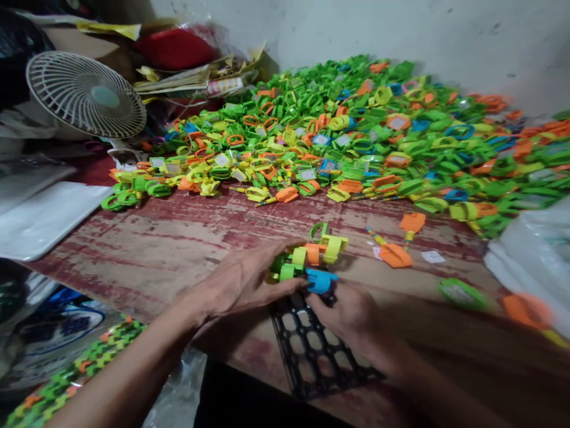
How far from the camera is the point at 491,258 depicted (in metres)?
0.370

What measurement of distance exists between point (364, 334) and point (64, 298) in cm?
83.0

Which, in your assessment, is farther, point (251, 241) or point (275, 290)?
point (251, 241)

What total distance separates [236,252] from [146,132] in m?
0.850

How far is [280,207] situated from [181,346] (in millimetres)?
360

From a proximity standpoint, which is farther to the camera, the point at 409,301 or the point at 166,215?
the point at 166,215

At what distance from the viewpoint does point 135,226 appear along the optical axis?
397 mm

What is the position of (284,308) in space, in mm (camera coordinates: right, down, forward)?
(-1, 197, 292)

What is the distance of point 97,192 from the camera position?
458 mm

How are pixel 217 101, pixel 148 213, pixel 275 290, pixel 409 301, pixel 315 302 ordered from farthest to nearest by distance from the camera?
pixel 217 101, pixel 148 213, pixel 409 301, pixel 315 302, pixel 275 290

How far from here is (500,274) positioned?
0.357m

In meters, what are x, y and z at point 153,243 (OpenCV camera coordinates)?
(-0.276, 0.084, 0.367)

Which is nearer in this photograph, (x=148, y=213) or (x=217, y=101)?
(x=148, y=213)

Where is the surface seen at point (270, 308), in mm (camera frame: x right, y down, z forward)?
(-24, 199, 293)

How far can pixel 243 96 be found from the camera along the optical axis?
70.1 centimetres

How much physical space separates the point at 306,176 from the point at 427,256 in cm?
33.6

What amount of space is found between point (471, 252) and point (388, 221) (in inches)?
6.22

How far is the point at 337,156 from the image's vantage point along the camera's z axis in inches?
21.60

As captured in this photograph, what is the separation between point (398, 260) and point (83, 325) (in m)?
0.911

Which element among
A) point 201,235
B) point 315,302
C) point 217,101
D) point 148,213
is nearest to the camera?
point 315,302

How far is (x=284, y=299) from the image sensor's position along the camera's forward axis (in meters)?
0.301

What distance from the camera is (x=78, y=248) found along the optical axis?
353mm

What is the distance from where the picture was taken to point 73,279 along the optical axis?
12.05 inches
